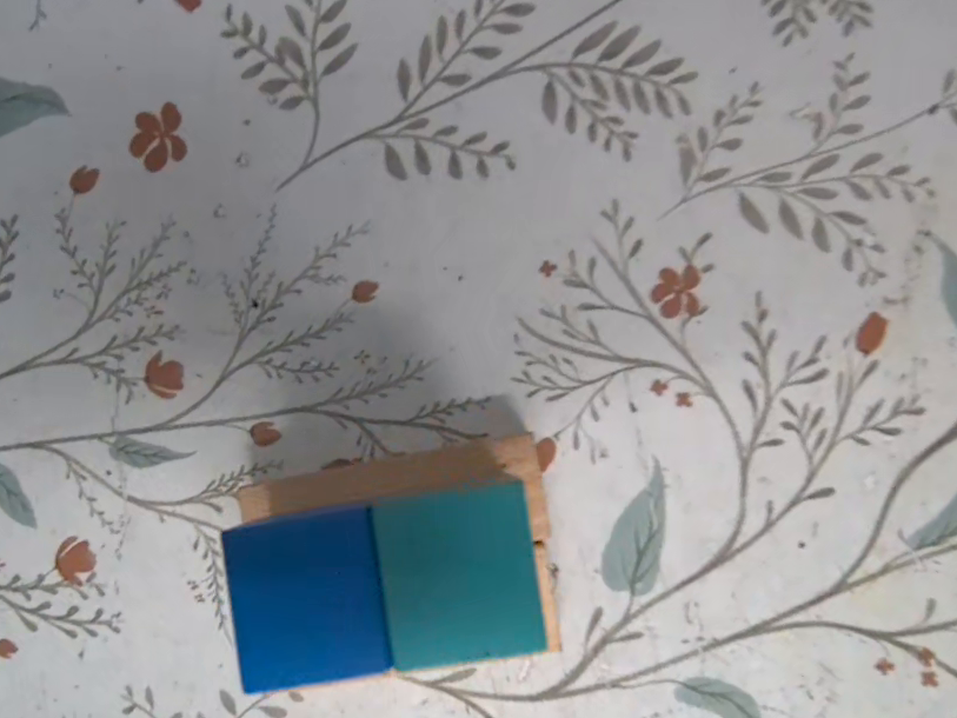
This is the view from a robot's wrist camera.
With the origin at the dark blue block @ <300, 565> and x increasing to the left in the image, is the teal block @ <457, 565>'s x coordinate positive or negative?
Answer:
Negative
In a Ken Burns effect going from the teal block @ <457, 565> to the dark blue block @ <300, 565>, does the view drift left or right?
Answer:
Left
